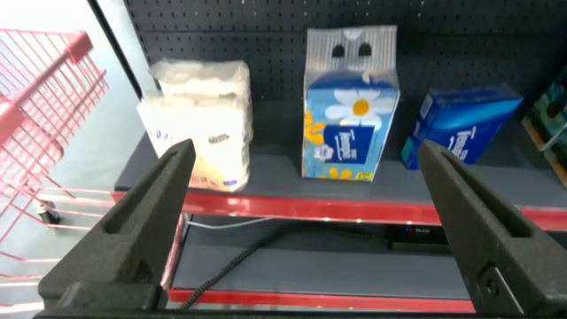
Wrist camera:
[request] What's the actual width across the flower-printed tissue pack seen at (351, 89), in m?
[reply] Around 0.133 m across.
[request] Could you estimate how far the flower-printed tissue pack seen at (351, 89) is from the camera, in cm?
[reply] About 41.2 cm from the camera.
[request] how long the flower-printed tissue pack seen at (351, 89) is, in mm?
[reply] I make the flower-printed tissue pack seen at (351, 89) about 258 mm.
